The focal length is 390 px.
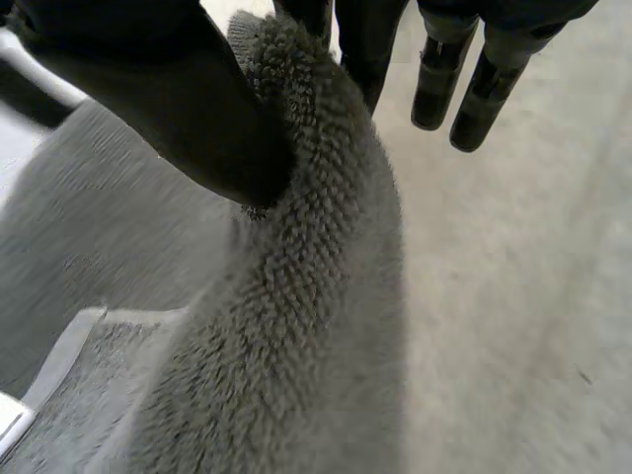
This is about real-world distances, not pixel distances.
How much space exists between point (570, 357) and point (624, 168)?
0.883ft

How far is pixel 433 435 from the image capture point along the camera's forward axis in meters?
0.57

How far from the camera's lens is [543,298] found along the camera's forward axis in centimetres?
53.6

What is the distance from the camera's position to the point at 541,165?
60.2cm

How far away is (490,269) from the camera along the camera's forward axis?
60.0cm

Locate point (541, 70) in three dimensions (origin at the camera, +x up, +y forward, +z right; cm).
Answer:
(27.8, 65.6, 39.0)

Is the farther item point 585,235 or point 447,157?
point 447,157

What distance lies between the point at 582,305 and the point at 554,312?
0.109 feet

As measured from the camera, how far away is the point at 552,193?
0.58 meters

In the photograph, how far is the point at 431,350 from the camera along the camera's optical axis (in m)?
0.62

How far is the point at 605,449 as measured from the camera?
1.444ft

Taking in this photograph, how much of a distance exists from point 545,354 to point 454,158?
0.36m

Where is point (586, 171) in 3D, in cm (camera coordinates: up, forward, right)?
(9.0, 55.7, 39.6)

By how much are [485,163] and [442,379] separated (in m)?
0.36

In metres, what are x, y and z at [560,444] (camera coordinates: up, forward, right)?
(-0.256, 0.468, 0.301)

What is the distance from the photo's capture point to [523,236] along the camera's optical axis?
58.3 centimetres

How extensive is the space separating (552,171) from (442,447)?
0.44 meters

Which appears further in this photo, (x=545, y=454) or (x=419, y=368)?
(x=419, y=368)

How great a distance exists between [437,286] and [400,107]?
417 millimetres

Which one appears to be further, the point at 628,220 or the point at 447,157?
the point at 447,157

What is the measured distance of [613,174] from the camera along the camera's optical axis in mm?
533
